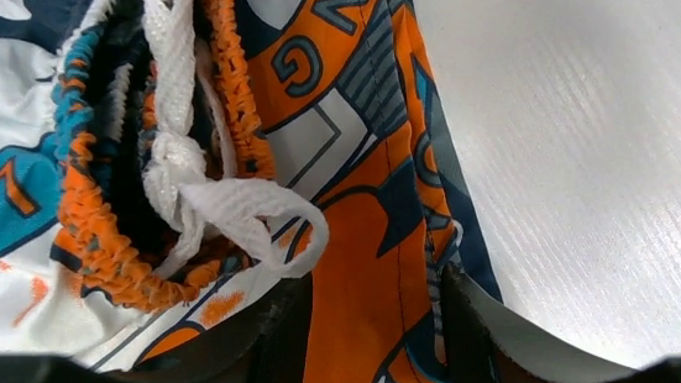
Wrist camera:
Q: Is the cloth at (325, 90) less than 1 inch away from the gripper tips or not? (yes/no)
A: no
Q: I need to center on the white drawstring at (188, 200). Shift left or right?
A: left
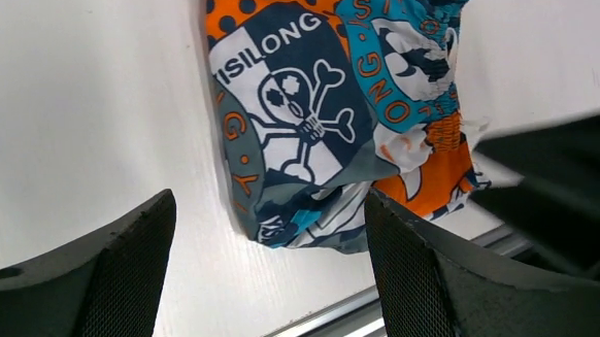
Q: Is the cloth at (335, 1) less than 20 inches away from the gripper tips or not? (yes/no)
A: yes
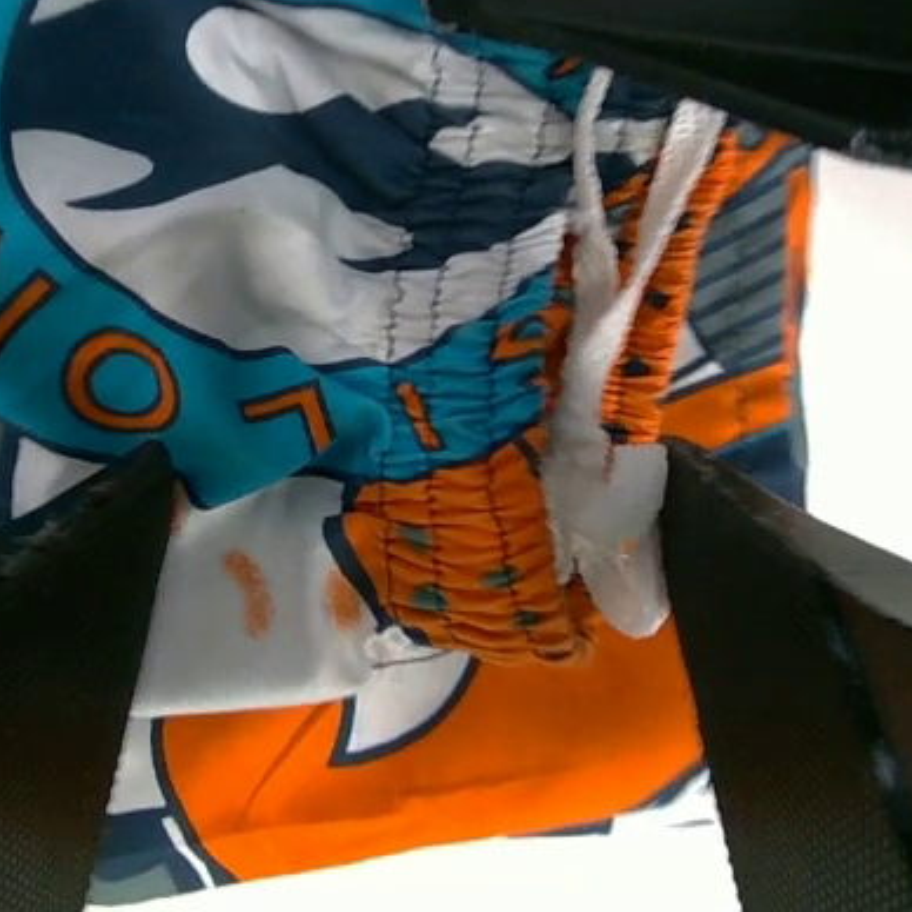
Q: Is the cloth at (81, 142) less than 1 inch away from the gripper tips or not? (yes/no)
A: no
